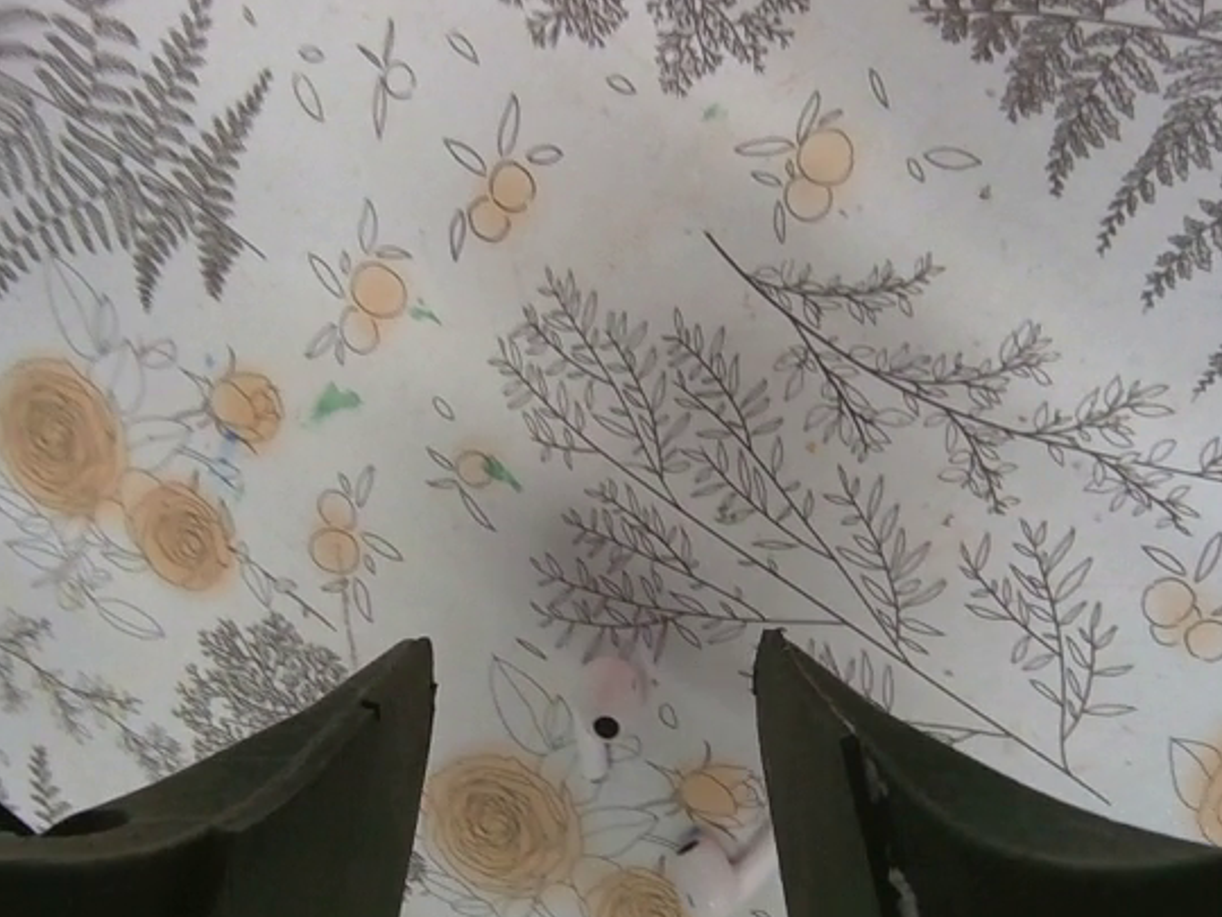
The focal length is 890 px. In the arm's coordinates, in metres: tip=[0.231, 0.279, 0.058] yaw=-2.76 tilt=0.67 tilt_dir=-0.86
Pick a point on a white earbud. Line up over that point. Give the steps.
White earbud: pixel (716, 884)
Where the gripper would land: (650, 585)
Error right in the image: about 0.017 m
Error up in the image: about -0.064 m
Image right, in the arm's axes = (cos(yaw), sin(yaw)) = (cos(-2.76), sin(-2.76)) = (-0.928, -0.372)
Image up, in the arm's axes = (-sin(yaw), cos(yaw)) = (0.372, -0.928)
Move = error right * image right + error up * image up = 0.017 * (-0.928, -0.372) + (-0.064) * (0.372, -0.928) = (-0.040, 0.053) m
Target = tip + move = (0.231, 0.279) + (-0.040, 0.053) = (0.191, 0.332) m
Distance to move = sqrt((-0.040)^2 + 0.053^2) = 0.066 m
Lined up already (within 0.02 m)? 0.066 >= 0.02, so no
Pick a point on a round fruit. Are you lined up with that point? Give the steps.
Round fruit: pixel (824, 155)
Where the gripper would land: (650, 585)
Error right in the image: about 0.032 m
Error up in the image: about 0.084 m
Image right, in the arm's axes = (cos(yaw), sin(yaw)) = (cos(-2.76), sin(-2.76)) = (-0.928, -0.372)
Image up, in the arm's axes = (-sin(yaw), cos(yaw)) = (0.372, -0.928)
Move = error right * image right + error up * image up = 0.032 * (-0.928, -0.372) + 0.084 * (0.372, -0.928) = (0.002, -0.090) m
Target = tip + move = (0.231, 0.279) + (0.002, -0.090) = (0.233, 0.189) m
Distance to move = sqrt(0.002^2 + (-0.090)^2) = 0.090 m
Lined up (within 0.02 m)? 0.090 >= 0.02, so no
